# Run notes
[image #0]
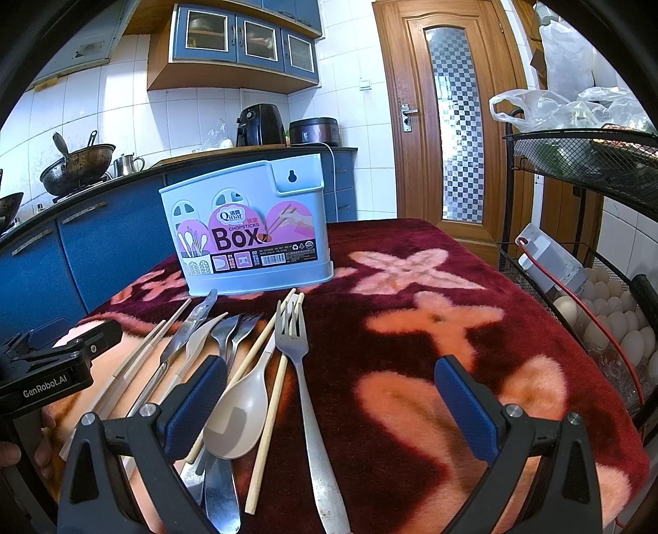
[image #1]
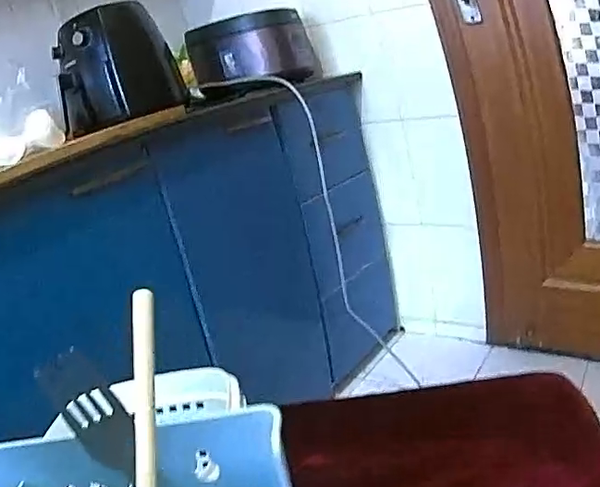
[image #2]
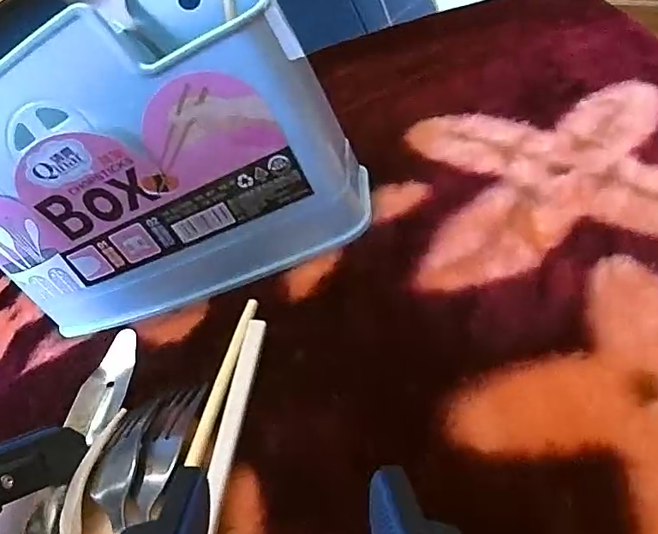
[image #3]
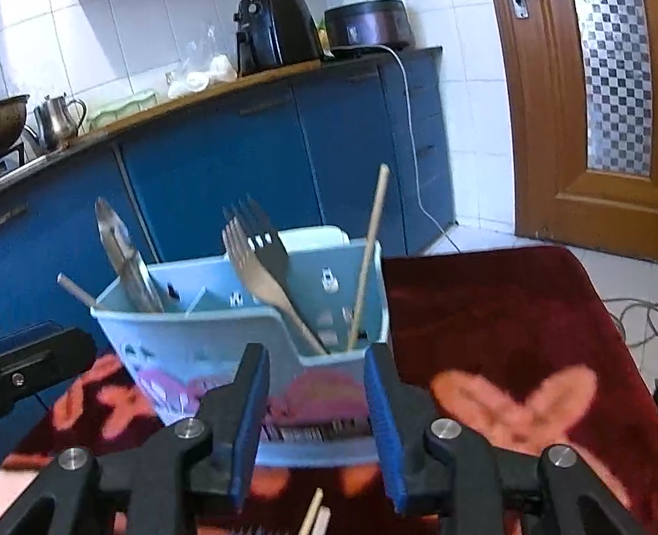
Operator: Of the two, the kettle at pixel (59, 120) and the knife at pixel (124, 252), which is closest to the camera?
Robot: It's the knife.
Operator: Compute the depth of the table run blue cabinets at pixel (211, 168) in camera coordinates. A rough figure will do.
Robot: Estimated at 813mm.
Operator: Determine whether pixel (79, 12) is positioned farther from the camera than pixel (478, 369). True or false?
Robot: True
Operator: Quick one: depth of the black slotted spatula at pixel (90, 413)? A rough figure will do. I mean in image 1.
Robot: It's 206mm away.
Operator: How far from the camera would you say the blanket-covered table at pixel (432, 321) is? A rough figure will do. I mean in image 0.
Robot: About 179mm from the camera.
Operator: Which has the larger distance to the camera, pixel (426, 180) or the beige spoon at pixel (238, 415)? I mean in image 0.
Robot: Probably pixel (426, 180).
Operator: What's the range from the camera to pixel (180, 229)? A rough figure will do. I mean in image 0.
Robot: I'd say 250mm.
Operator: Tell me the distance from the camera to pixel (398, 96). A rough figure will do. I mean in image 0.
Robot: Looks like 1157mm.
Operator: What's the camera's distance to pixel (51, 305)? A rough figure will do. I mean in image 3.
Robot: Approximately 613mm.
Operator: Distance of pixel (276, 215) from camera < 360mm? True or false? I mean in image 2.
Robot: True
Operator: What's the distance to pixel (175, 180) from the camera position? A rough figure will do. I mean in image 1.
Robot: Around 1007mm.
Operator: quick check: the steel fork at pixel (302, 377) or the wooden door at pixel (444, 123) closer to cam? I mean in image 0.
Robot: the steel fork
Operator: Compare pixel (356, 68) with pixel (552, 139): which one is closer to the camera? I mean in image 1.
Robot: Looks like pixel (552, 139).
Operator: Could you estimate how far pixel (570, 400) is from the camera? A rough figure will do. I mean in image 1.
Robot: Around 397mm.
